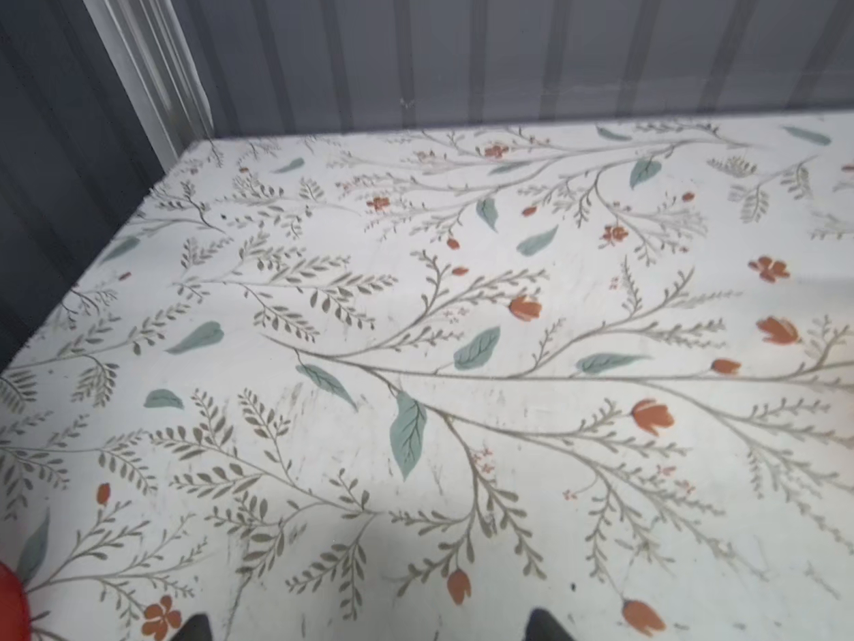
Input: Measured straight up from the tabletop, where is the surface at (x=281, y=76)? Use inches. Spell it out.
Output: One inch
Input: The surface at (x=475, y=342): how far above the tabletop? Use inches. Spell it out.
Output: Zero inches
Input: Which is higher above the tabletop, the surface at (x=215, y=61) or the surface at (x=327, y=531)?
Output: The surface at (x=215, y=61)
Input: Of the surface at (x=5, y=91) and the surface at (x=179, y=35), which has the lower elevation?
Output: The surface at (x=179, y=35)
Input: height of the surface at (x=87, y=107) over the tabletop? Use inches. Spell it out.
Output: Two inches
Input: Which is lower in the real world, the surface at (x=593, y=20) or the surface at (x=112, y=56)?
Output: The surface at (x=593, y=20)
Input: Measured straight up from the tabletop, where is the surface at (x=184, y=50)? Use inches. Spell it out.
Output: Two inches
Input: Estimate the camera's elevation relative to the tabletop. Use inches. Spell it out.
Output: Seven inches
